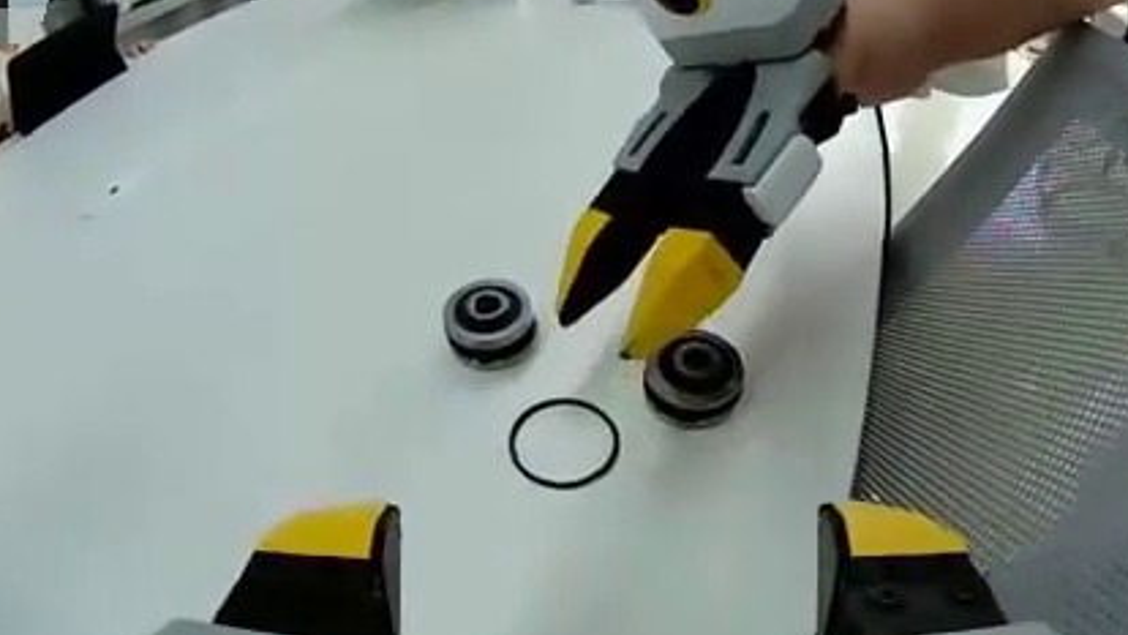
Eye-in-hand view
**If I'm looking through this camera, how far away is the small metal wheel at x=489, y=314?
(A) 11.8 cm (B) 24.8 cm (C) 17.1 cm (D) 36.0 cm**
B

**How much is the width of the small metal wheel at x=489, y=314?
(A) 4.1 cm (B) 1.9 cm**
A

